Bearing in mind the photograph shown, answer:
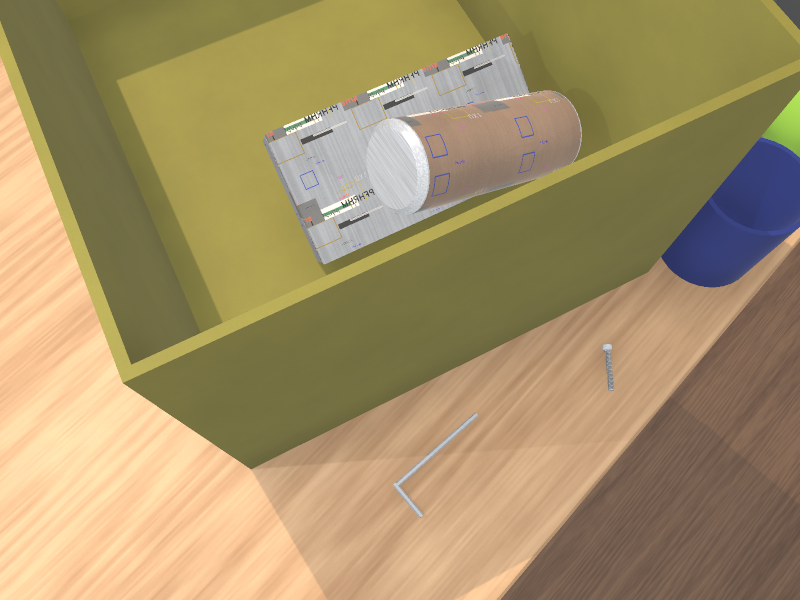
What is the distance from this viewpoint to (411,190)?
37.5cm

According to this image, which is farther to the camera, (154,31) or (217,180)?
(154,31)

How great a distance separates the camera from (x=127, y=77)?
548mm

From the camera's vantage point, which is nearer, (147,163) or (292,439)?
(292,439)

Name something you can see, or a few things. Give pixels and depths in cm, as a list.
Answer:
- bolt (608, 365): 46.3 cm
- mug (748, 203): 48.6 cm

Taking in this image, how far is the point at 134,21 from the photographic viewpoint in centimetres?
56.8

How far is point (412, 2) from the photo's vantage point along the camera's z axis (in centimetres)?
57.5

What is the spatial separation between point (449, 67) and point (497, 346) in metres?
0.19

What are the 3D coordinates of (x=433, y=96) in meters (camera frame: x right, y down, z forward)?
(0.022, -0.133, 0.461)

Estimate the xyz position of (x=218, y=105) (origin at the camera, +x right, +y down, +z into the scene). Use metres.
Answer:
(-0.139, -0.149, 0.539)

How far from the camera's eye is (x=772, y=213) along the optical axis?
1.533 ft

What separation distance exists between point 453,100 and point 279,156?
0.396 feet

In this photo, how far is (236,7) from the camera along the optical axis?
0.57 m

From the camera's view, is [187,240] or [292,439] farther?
[187,240]

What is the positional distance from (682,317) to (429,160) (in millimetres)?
228

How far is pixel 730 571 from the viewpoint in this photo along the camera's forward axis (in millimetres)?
1265

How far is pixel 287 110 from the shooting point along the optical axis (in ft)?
1.76

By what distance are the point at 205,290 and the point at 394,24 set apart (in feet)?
0.87
